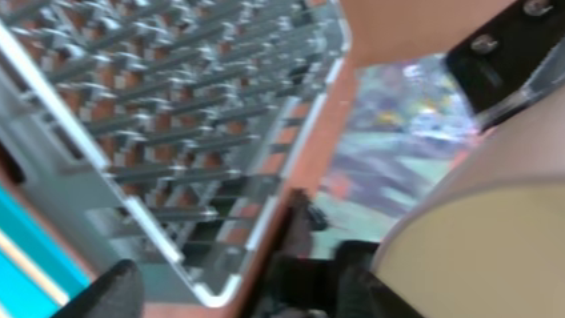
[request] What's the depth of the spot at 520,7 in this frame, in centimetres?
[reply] Roughly 15.6 centimetres from the viewpoint.
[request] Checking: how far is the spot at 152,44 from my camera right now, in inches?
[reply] Close to 17.0 inches.
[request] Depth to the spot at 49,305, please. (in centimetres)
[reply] Its depth is about 33.4 centimetres.
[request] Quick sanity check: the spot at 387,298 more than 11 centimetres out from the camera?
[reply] No.
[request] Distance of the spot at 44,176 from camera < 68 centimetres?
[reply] Yes.
